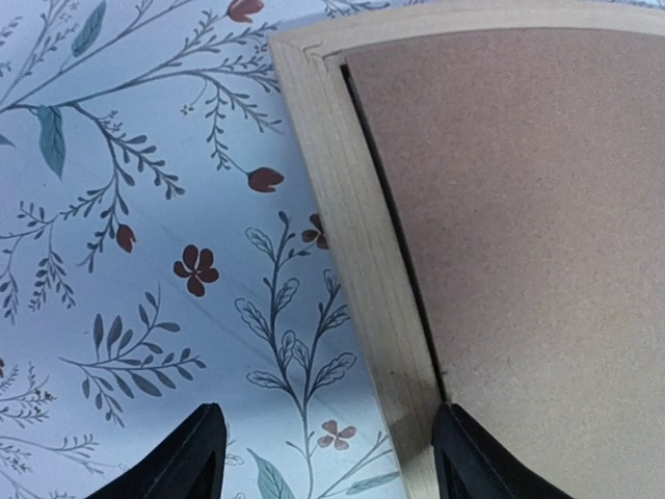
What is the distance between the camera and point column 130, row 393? approx. 11.6 cm
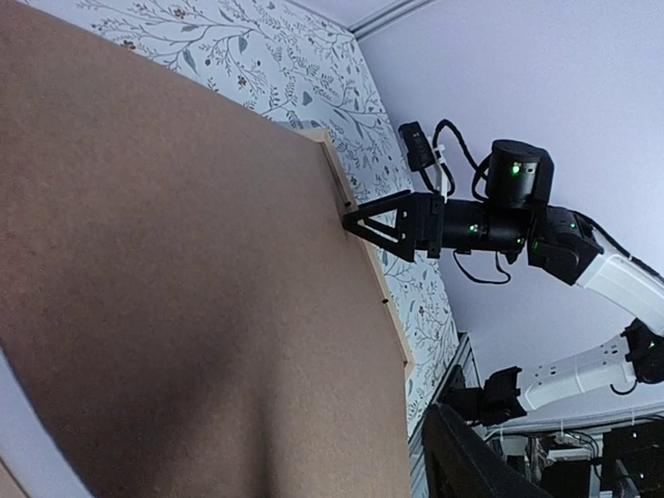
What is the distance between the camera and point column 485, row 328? approx. 72.7 cm
